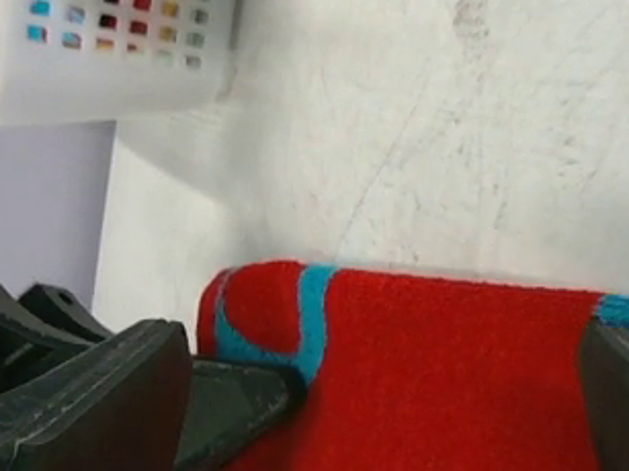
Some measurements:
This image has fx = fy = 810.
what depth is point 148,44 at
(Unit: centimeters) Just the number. 35.8
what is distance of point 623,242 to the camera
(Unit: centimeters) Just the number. 15.4
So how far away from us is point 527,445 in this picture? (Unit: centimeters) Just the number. 17.0
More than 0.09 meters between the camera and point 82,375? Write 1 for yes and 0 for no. 1
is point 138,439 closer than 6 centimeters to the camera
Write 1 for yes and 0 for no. 0
